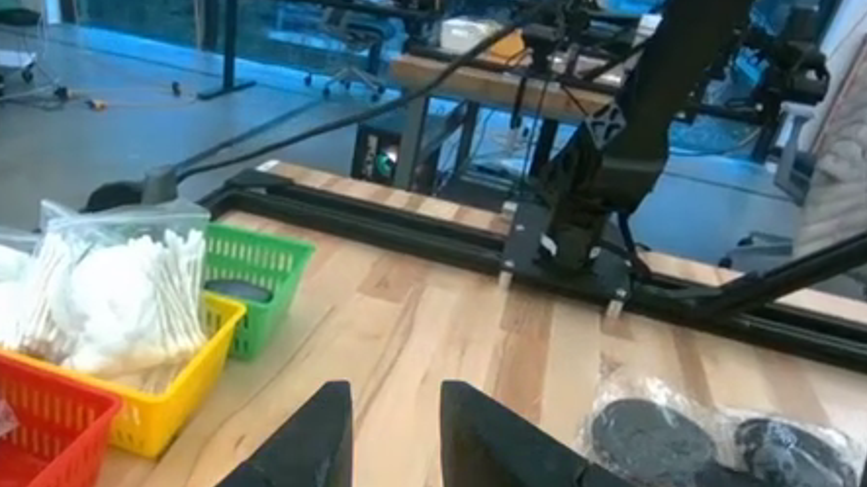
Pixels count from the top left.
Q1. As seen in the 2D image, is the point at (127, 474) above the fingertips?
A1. No

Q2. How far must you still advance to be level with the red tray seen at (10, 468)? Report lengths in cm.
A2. About 19.5 cm

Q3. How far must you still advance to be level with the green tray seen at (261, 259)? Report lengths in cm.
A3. About 41.2 cm

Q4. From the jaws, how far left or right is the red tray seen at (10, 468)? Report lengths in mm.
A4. Left by 195 mm

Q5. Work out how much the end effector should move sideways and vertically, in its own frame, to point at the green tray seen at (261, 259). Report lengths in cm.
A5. Left by 8.3 cm and down by 9.6 cm

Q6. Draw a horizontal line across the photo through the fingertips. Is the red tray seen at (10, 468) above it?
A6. No

